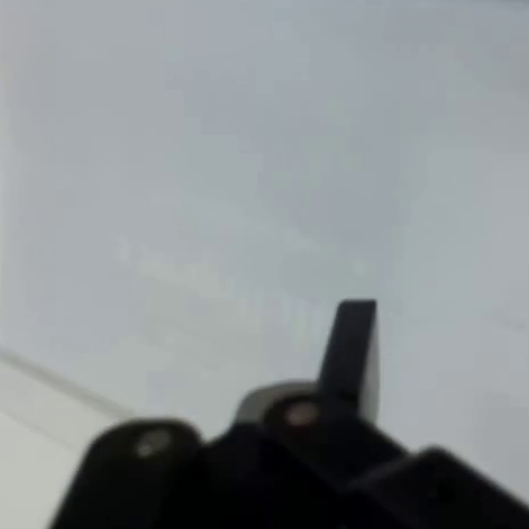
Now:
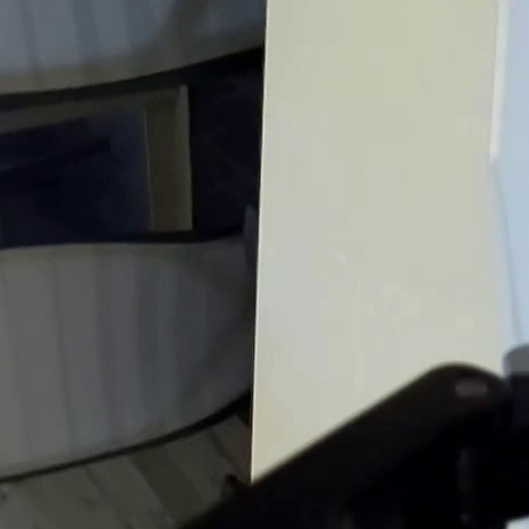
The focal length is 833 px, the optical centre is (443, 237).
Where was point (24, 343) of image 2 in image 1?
out of view
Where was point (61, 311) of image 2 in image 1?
out of view
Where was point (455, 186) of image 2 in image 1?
out of view
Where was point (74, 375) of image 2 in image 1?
out of view
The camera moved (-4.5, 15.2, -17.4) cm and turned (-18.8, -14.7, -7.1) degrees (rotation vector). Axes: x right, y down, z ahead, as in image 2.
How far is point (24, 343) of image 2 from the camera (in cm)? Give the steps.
Same point in image 1: out of view, so can't triangulate
Depth ≈ 111.6 cm
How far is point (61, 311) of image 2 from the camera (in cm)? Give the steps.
Same point in image 1: out of view, so can't triangulate
Depth ≈ 111.9 cm
